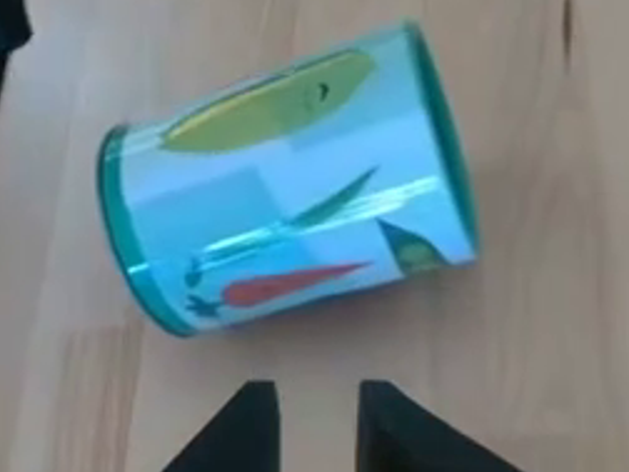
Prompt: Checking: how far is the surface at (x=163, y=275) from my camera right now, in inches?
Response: Looks like 8 in.

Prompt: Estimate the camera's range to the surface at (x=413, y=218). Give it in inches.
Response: The depth is 7 in.

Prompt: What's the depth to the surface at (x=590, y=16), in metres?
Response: The surface at (x=590, y=16) sits about 0.25 m away.

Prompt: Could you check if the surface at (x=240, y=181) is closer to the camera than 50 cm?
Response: yes

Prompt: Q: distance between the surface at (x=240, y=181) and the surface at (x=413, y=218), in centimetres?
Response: I get 4 cm.

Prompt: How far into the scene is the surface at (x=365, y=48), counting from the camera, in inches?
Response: Roughly 7 in from the viewpoint.

